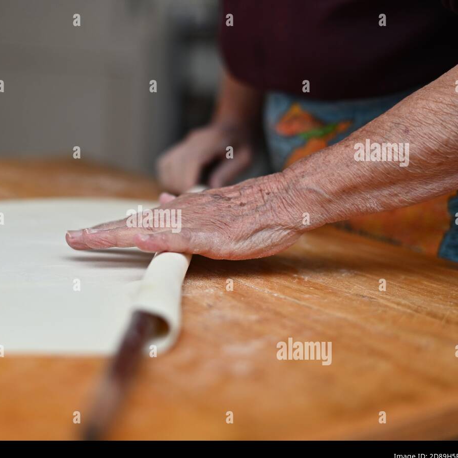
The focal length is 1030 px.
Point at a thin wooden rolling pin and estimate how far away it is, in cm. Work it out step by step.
Location: (142, 333)
Endpoints: (91, 438), (204, 188)
Size in the image = √((204 - 91)² + (438 - 188)²) = 274 px
Real size ≈ 22.0 cm
Distance from the camera = focal length · real size / size in the image = 1030 · 22.0 / 274 = 82.7 cm
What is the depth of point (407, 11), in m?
1.162
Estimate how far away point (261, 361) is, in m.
0.819
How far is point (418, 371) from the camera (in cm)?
81.5
